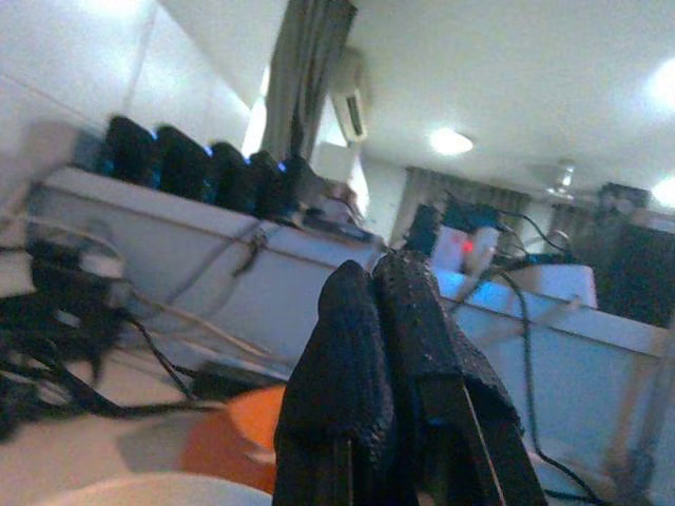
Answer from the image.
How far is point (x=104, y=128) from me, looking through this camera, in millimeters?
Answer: 763 millimeters
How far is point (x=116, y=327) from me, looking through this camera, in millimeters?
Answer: 562 millimeters
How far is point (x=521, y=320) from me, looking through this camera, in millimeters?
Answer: 545 millimeters
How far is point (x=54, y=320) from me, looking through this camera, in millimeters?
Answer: 506 millimeters
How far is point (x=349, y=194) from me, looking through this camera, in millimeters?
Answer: 765 millimeters
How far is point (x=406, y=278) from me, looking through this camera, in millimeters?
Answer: 80 millimeters
